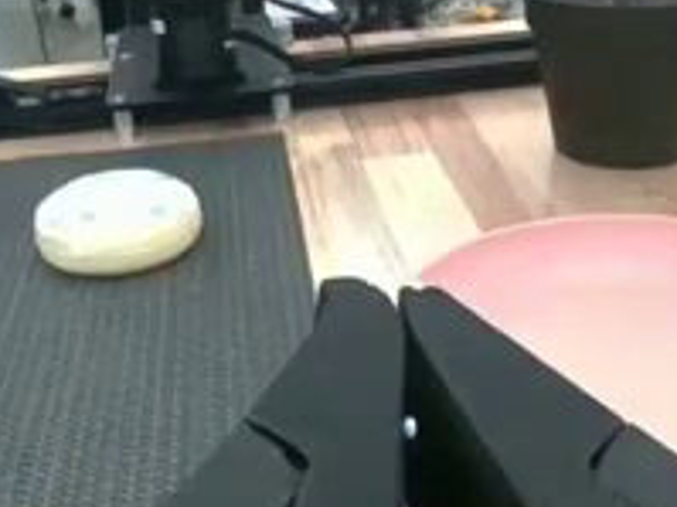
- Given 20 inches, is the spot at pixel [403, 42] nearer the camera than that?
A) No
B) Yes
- A) No
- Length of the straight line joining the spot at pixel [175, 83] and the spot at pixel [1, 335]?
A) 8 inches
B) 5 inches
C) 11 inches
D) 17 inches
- C) 11 inches
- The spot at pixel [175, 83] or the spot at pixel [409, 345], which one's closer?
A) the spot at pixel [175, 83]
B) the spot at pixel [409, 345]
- B) the spot at pixel [409, 345]
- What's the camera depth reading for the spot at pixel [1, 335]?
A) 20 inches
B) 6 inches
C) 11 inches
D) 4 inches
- A) 20 inches
